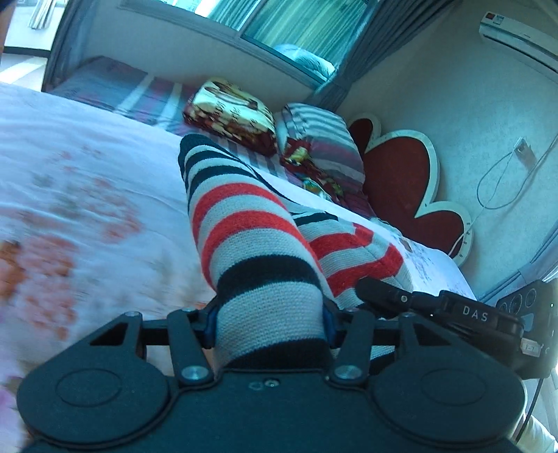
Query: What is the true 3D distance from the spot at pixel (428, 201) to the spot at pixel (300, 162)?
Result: about 77cm
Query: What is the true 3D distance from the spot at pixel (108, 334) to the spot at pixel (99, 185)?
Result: about 26cm
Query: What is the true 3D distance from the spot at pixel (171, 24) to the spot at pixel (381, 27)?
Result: about 145cm
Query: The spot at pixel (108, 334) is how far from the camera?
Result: about 8cm
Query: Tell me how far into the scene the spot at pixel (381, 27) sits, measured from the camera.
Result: about 129cm
